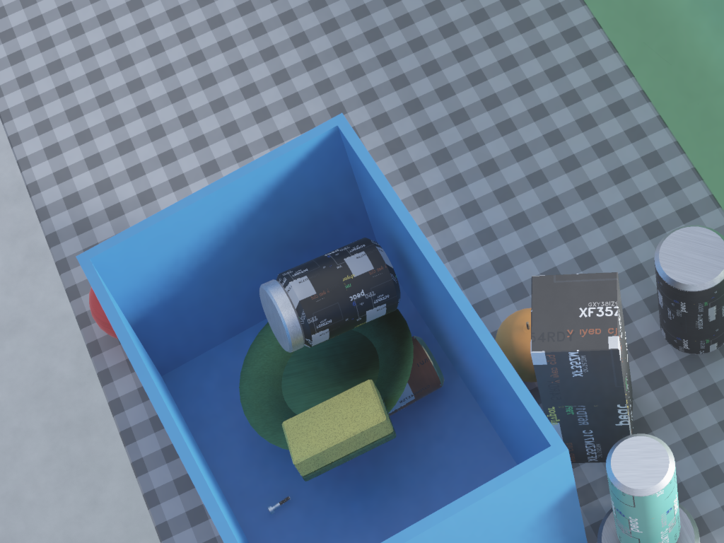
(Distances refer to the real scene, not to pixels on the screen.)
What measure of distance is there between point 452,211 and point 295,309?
271 millimetres

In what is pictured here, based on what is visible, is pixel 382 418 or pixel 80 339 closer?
pixel 382 418

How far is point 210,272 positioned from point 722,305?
0.455 m

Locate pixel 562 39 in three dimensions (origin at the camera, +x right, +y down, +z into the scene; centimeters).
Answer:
(20.5, -23.7, 179.9)

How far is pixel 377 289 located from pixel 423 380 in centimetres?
10.8

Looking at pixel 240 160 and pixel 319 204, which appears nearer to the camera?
pixel 319 204

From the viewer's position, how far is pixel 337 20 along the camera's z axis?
1868 mm

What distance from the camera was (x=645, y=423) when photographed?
5.128 feet

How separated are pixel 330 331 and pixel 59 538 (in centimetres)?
128.8

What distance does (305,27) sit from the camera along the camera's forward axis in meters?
1.871

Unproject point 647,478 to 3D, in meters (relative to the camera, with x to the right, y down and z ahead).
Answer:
(0.219, 0.159, 1.354)

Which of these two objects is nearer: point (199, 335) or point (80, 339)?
point (199, 335)

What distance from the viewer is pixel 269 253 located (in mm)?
1613

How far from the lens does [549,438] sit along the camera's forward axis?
4.367 feet

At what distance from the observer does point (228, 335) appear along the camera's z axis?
168.1cm

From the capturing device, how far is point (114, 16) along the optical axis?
1.930 metres

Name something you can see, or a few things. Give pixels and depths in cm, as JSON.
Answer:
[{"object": "sponge", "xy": [338, 430], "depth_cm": 148.6}, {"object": "jar", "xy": [330, 295], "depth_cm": 150.9}]

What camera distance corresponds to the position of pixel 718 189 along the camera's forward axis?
1.993m
